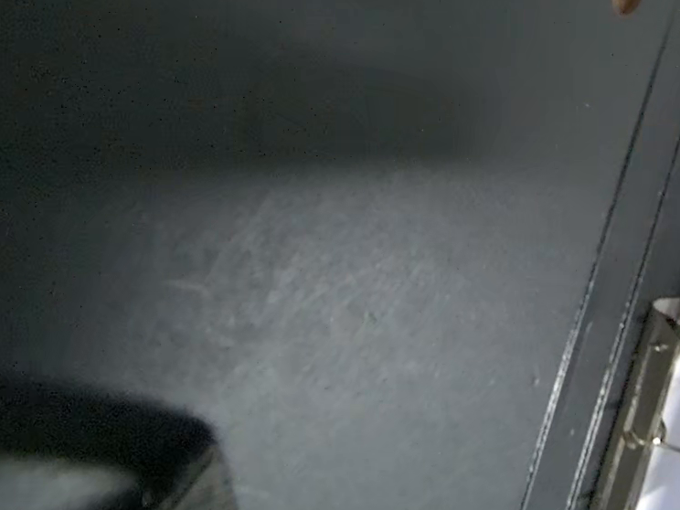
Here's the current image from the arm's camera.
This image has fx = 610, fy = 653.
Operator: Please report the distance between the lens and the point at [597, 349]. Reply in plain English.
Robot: The distance from the camera to the point at [597, 349] comes out to 13.3 cm.
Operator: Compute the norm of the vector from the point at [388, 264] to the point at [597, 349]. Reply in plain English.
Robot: Measured in 3D, the distance from the point at [388, 264] to the point at [597, 349] is 6.1 cm.
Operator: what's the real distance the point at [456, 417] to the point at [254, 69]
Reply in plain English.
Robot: The straight-line distance between the point at [456, 417] and the point at [254, 69] is 7.4 cm.
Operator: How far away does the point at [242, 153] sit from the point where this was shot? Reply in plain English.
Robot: Relative to the camera, the point at [242, 153] sits at a depth of 8.7 cm.
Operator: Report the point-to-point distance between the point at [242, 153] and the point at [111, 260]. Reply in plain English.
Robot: The distance of the point at [242, 153] from the point at [111, 260] is about 1.9 cm.
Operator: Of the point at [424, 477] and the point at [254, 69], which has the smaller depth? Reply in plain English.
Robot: Of the point at [424, 477] and the point at [254, 69], the shallower in depth is the point at [254, 69].
